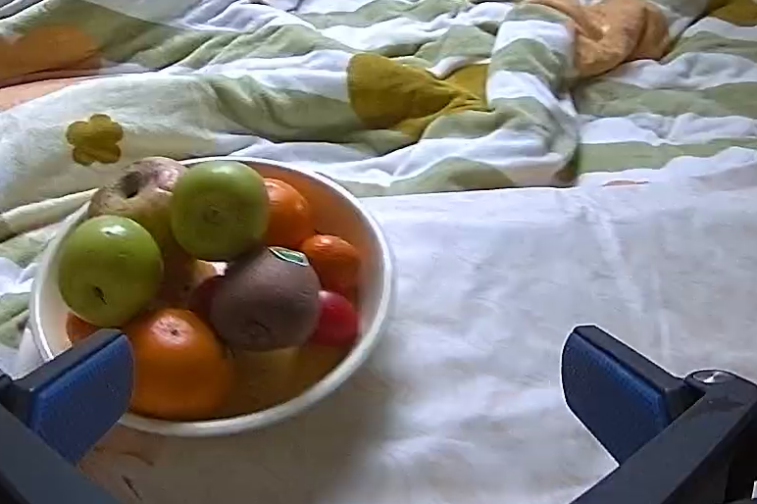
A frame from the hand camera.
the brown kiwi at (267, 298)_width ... 4.9 cm
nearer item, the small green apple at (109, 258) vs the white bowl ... The small green apple
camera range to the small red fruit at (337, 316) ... 36.3 cm
